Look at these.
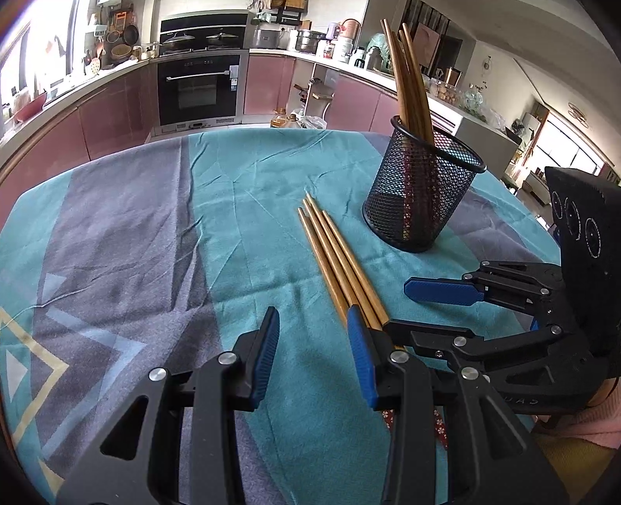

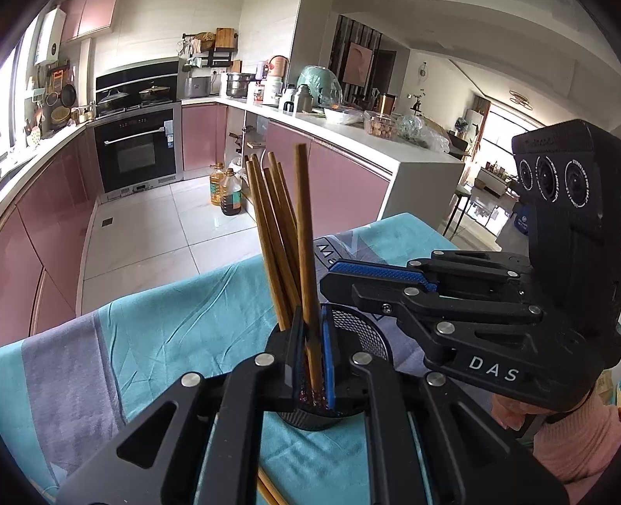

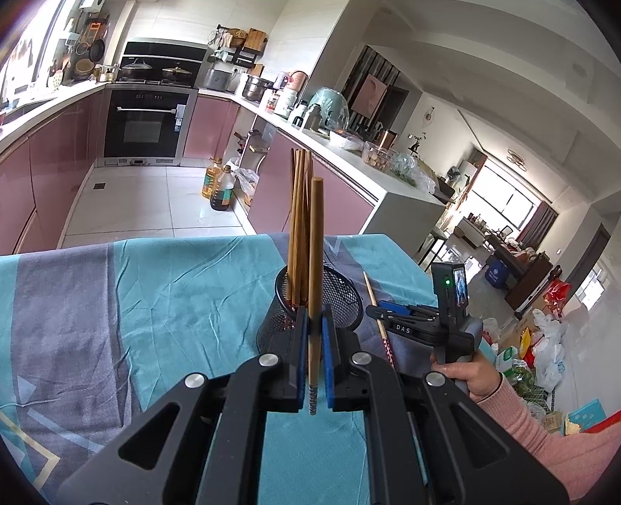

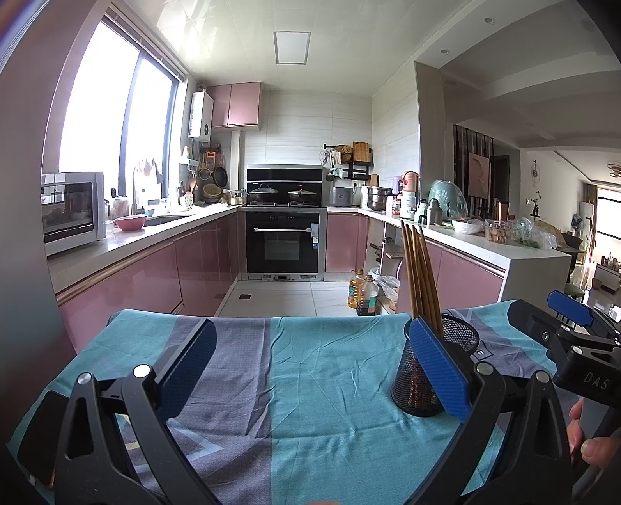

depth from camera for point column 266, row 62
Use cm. about 178.1 centimetres
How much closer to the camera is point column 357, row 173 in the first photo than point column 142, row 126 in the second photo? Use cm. 116.1 centimetres
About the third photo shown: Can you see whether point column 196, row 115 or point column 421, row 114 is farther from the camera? point column 421, row 114
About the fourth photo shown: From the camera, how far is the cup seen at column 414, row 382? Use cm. about 21.2 centimetres
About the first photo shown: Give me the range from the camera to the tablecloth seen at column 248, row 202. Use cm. about 20.4 centimetres
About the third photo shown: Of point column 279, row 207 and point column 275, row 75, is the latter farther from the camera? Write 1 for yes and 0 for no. 1
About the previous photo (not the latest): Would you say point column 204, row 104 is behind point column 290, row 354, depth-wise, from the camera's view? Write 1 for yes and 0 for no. 1
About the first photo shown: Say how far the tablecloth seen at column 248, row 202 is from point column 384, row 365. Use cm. about 17.4 centimetres
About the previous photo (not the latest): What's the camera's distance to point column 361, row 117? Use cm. about 332.1 centimetres
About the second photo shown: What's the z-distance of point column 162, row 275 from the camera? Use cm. about 116.2 centimetres
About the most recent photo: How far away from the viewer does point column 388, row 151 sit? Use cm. about 226.0 centimetres
